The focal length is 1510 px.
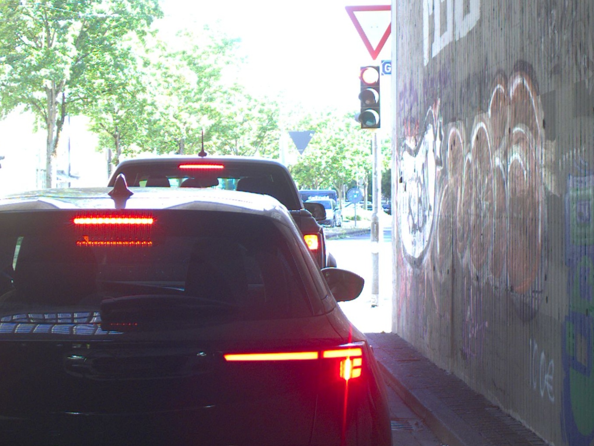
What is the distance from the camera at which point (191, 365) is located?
422cm

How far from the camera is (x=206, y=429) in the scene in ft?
14.2

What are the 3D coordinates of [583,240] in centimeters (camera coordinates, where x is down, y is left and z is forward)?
(9, -151, 800)

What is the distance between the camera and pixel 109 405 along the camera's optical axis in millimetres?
4230

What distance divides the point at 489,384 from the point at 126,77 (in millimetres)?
51500

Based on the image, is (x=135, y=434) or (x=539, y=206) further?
(x=539, y=206)

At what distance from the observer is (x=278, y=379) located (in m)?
4.29

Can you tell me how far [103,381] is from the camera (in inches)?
167

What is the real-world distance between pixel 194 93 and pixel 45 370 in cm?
7237

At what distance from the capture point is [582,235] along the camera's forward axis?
807 cm

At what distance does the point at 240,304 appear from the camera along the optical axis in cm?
457

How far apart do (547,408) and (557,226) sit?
1076mm

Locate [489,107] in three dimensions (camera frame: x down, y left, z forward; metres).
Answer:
(-0.82, -1.38, 10.86)

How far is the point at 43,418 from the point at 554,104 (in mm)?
5050

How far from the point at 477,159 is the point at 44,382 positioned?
7.51 meters

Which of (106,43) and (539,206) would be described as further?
(106,43)

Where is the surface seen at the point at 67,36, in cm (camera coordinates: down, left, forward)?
(-713, 886, 5816)

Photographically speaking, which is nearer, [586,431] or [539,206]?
[586,431]

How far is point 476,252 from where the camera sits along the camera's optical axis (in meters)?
11.5

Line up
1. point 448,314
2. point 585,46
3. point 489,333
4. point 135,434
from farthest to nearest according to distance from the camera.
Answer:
1. point 448,314
2. point 489,333
3. point 585,46
4. point 135,434

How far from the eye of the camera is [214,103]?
76.6m

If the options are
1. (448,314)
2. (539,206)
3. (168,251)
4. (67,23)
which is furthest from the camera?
(67,23)

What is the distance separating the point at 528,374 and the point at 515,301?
2.09 ft
